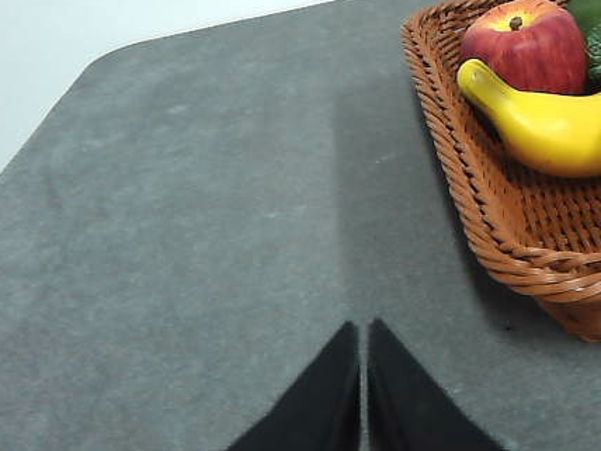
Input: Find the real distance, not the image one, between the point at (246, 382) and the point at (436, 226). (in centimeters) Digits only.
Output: 12.6
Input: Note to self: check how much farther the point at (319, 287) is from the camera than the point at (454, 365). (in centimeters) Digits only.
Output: 6.0
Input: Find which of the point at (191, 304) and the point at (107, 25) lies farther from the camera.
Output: point at (107, 25)
